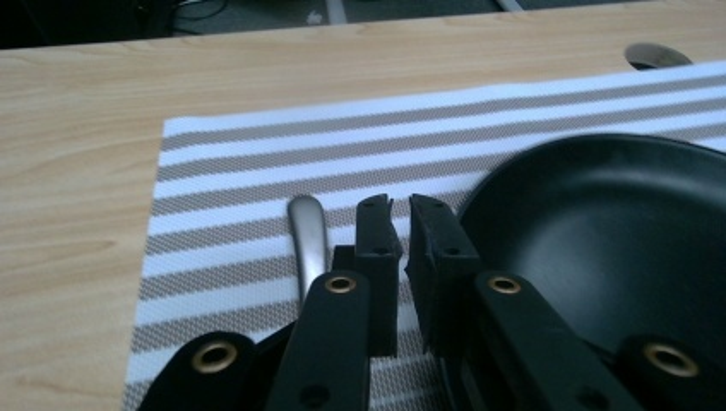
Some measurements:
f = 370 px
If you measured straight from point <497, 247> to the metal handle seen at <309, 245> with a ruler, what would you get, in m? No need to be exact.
The distance of point <497, 247> from the metal handle seen at <309, 245> is about 0.09 m.
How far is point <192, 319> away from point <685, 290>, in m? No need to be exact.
Between point <192, 319> and point <685, 290>, the distance is 0.22 m.
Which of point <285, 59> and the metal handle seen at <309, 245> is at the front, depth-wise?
Of the two, point <285, 59> and the metal handle seen at <309, 245>, the one nearest the camera is the metal handle seen at <309, 245>.
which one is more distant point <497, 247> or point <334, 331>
Given point <497, 247> and point <334, 331>, the farther one from the lens is point <497, 247>.
